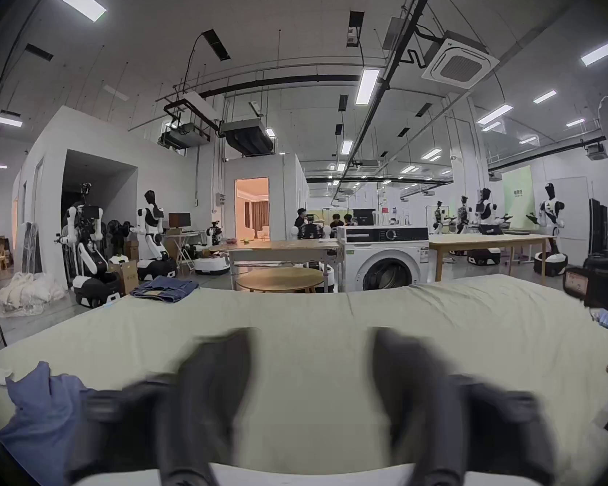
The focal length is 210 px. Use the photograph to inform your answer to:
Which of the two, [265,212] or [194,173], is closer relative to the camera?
[194,173]

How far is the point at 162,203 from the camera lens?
4450 millimetres

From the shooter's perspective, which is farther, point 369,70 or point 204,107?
point 204,107

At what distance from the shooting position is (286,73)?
4.180 m

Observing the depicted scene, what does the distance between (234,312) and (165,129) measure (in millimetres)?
6443

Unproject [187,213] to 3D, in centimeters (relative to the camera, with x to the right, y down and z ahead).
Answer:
(-317.1, -78.4, 508.1)

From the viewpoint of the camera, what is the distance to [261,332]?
547 mm

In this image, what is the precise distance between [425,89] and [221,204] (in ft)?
24.991

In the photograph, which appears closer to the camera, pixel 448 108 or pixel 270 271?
pixel 270 271

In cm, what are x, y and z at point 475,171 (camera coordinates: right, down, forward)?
(538.2, -220.8, 478.1)

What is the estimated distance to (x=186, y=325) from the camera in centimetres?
54.1

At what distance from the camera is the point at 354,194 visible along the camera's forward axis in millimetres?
7705

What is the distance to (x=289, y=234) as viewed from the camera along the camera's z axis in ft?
20.597

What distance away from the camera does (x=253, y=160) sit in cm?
619.0

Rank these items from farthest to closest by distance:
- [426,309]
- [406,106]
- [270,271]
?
1. [406,106]
2. [270,271]
3. [426,309]

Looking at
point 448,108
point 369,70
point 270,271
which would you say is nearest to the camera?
point 270,271

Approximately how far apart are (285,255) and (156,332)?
42.03 inches

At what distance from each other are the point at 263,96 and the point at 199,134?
256.9 cm

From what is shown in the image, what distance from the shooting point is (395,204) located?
7.381 metres

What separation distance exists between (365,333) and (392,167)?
864.1 cm

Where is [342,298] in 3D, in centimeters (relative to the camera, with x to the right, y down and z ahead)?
(15.7, 23.0, 82.3)

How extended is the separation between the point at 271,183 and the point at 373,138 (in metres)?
5.099

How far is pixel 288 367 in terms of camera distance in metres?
0.391
